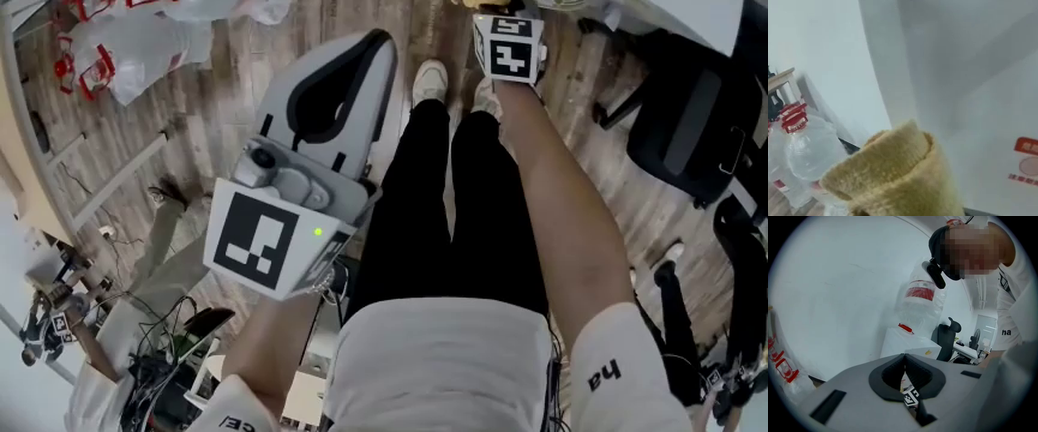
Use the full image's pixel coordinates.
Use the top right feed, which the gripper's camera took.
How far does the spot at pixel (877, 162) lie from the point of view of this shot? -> The spot at pixel (877, 162) is at a depth of 60mm.
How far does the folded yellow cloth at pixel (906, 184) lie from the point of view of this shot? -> The folded yellow cloth at pixel (906, 184) is at a depth of 55mm.
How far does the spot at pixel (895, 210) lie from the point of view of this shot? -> The spot at pixel (895, 210) is at a depth of 53mm.
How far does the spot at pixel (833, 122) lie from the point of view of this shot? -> The spot at pixel (833, 122) is at a depth of 950mm.
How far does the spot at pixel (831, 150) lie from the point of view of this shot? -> The spot at pixel (831, 150) is at a depth of 613mm.
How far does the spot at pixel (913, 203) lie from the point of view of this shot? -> The spot at pixel (913, 203) is at a depth of 54mm.
